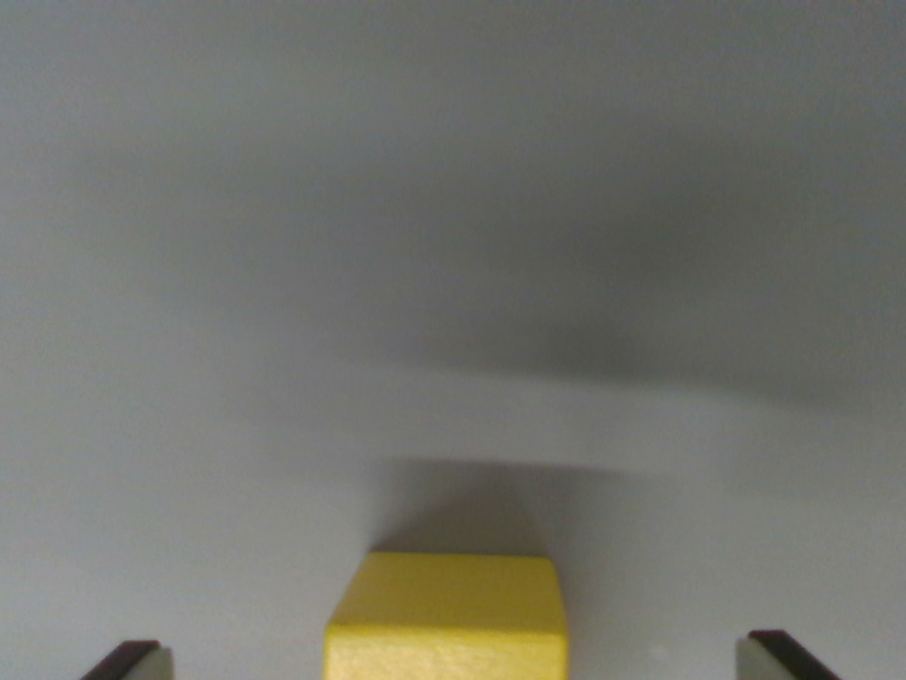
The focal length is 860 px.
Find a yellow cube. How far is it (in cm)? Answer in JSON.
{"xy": [416, 616], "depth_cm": 15.6}
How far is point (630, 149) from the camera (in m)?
0.18
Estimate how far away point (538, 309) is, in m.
0.19
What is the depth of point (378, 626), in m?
0.15
